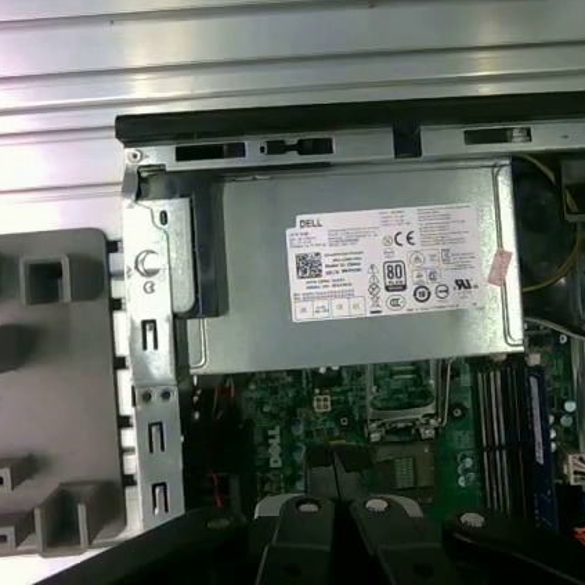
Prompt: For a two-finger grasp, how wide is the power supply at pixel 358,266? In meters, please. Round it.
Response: 0.08 meters

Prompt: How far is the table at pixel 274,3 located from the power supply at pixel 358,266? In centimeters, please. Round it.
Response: 25 centimeters

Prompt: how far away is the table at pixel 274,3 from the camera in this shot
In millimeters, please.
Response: 386 millimeters

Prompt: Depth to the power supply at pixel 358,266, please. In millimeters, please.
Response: 220 millimeters

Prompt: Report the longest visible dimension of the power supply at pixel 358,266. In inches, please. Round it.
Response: 4 inches

